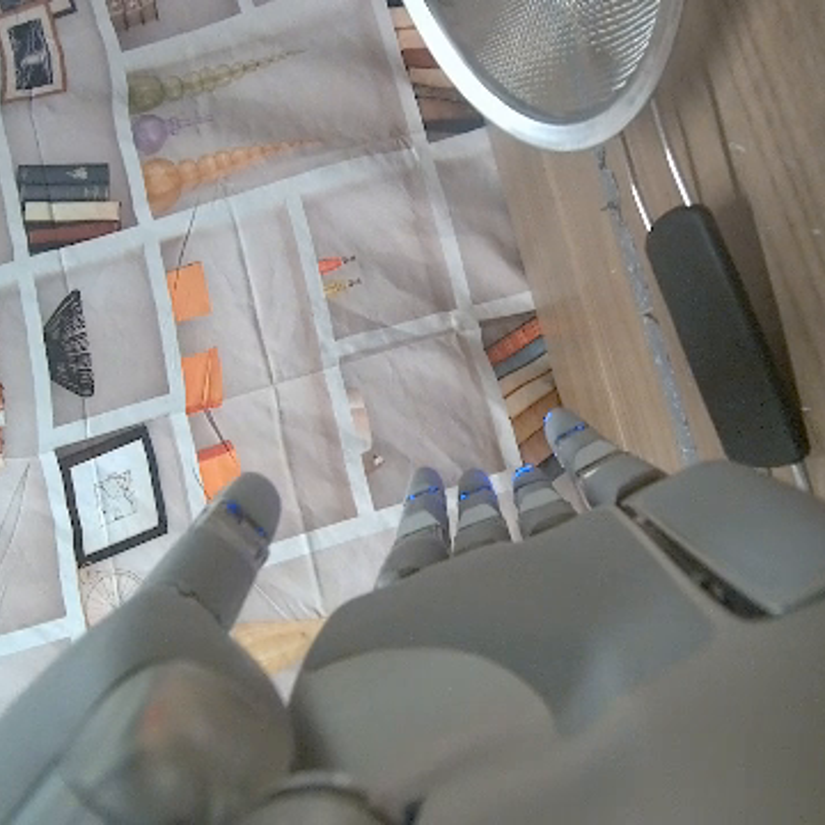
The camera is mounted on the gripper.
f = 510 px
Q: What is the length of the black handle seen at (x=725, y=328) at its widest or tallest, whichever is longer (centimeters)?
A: Approx. 8.8 cm.
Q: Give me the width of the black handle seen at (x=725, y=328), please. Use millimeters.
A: Approx. 26 mm.
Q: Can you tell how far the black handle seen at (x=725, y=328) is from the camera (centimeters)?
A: Approx. 17.2 cm.
